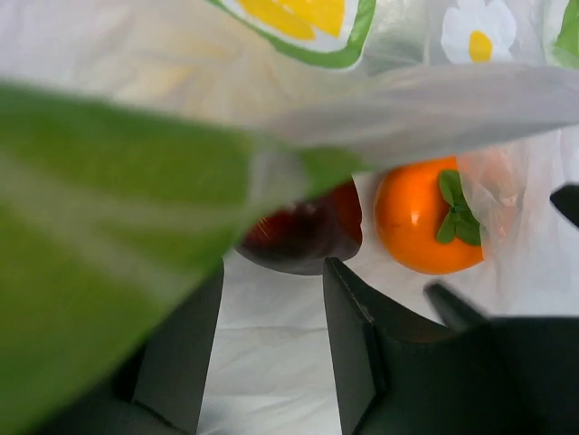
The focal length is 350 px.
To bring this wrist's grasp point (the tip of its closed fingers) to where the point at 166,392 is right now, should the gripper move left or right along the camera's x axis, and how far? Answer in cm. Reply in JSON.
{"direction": "left", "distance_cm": 2.3}

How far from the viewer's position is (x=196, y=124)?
0.669ft

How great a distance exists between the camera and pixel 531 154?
0.859 ft

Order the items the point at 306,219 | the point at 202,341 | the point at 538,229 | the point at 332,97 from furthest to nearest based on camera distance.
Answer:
the point at 538,229 > the point at 332,97 > the point at 306,219 > the point at 202,341

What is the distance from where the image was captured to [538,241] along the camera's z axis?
27.9cm

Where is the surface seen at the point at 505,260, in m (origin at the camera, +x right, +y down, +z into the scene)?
(0.172, 0.029, 0.275)

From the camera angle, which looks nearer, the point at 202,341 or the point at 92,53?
the point at 202,341

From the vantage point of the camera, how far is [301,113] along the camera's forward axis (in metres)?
0.213

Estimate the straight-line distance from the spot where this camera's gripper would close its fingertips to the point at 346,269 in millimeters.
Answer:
36

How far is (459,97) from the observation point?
22.3 centimetres

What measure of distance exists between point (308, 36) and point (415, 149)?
98 mm

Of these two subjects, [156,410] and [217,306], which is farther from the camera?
[217,306]

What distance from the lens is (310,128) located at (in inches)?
8.34

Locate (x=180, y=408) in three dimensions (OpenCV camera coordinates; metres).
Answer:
(-0.028, 0.049, 0.093)

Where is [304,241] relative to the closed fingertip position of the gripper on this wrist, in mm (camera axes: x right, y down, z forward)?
(15, -8, 29)

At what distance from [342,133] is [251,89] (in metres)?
0.062

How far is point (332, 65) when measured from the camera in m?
0.222

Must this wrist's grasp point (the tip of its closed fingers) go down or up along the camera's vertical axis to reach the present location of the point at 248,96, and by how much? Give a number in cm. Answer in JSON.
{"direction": "up", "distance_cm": 9.3}

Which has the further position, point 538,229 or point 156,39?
point 538,229

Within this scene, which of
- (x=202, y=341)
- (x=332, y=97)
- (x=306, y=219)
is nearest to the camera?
(x=202, y=341)

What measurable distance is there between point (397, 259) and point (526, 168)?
0.127 meters

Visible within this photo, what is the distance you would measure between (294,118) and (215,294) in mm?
122

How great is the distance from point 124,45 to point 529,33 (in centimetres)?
29.0

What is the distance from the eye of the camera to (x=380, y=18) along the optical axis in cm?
23.4

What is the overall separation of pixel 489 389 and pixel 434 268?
21.0 centimetres

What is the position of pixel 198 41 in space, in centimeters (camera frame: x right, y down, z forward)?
(-5.2, -10.9, 21.1)

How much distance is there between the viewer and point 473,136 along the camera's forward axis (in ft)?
0.736
